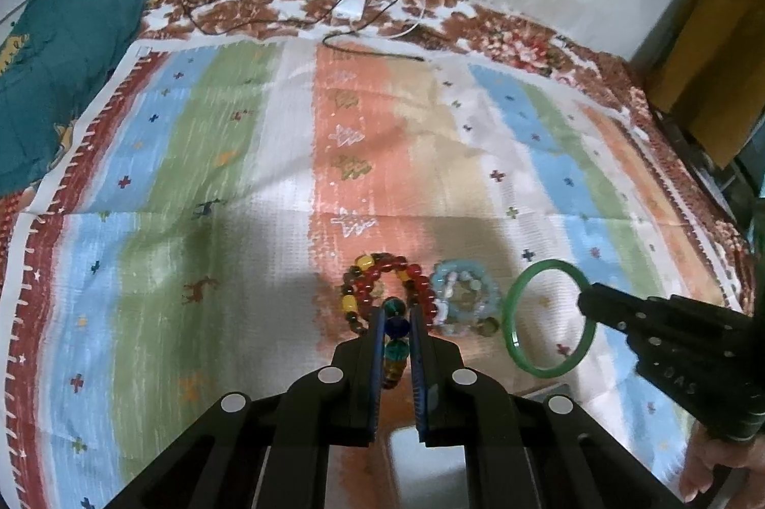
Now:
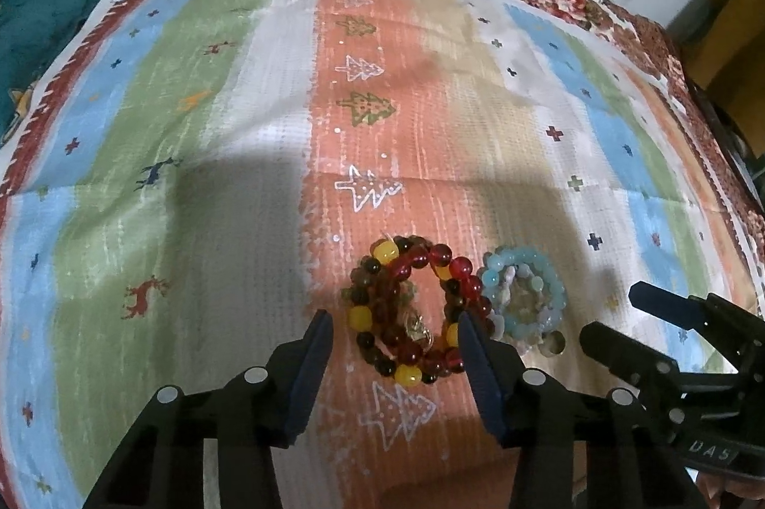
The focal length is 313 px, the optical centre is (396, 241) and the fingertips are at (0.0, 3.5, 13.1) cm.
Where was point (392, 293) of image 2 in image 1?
[368, 287]
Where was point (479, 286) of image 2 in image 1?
[428, 283]
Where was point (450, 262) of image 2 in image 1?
[407, 267]
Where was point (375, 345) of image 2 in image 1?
[357, 320]
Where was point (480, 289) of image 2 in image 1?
[428, 285]
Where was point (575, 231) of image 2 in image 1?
[510, 248]
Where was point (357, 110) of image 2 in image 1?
[345, 169]
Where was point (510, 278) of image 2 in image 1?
[453, 280]
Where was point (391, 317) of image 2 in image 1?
[368, 302]
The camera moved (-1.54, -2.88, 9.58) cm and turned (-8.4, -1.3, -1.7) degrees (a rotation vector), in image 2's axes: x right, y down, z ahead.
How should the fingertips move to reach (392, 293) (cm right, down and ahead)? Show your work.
Same point in image 1: (368, 287)
Lens distortion: small
Without the rotation = (368, 287) rotated by (8.4, 1.3, 1.7) degrees = (375, 240)
Shift in y = 240 - 293 = -53 px
Pixels from centre = 240 - 241 = -1 px
Depth = (focal length * move down - pixels from centre * move ahead) / shift = (313 * (-2.88) - (-1) * 9.58) / (-53) = (-901.44 - (-9.58)) / (-53) = -891.86 / (-53) = 16.8 cm
Right of the camera = (x - centre x) * depth / focal length = (392 - 396) * 16.8 / 313 = -0.2 cm
Down from the camera = (y - centre y) * depth / focal length = (293 - 241) * 16.8 / 313 = 2.8 cm
Offset = (right, down, depth) - fingertips = (-0.2, 2.8, 16.8) - (0.0, 3.5, 13.1) = (-0.2, -0.7, 3.7) cm
Between the fingers? no
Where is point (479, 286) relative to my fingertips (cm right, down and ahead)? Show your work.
Same point in image 1: (428, 283)
Lens distortion: small
Without the rotation = (428, 283) rotated by (8.4, 1.3, 1.7) degrees = (434, 238)
Shift in y = 238 - 286 = -48 px
Pixels from centre = 238 - 241 = -3 px
Depth = (focal length * move down - pixels from centre * move ahead) / shift = (313 * (-2.88) - (-3) * 9.58) / (-48) = (-901.44 - (-28.74)) / (-48) = -872.7 / (-48) = 18.2 cm
Right of the camera ≈ 5.0 cm
Down from the camera ≈ 2.7 cm
Offset = (right, down, depth) - fingertips = (5.0, 2.7, 18.2) - (0.0, 3.5, 13.1) = (5.0, -0.8, 5.1) cm
Between the fingers? no
